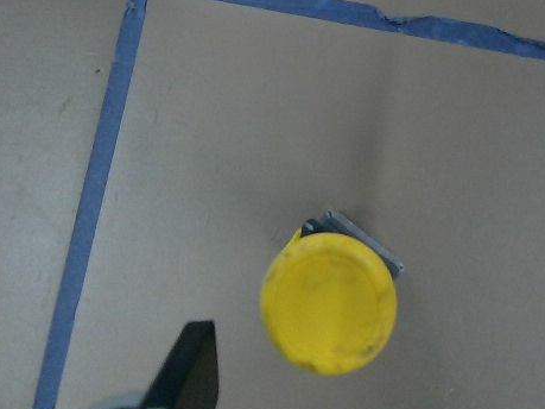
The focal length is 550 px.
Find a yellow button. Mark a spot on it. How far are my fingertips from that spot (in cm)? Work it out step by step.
Where the fingertips would meet: at (380, 332), depth ≈ 16.0 cm
Yellow button: at (328, 293), depth ≈ 16.7 cm
Forward = object depth - fingertip depth = 16.7 - 16.0 = 0.7 cm
Right of the fingertips ≈ -1.5 cm
Down from the fingertips ≈ -1.0 cm
Total distance = sqrt(forward^2 + right^2 + down^2) = sqrt(0.7^2 + (-1.5)^2 + (-1.0)^2) = 1.9 cm
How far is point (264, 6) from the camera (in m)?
0.238
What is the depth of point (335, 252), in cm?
16.7
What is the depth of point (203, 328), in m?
0.142
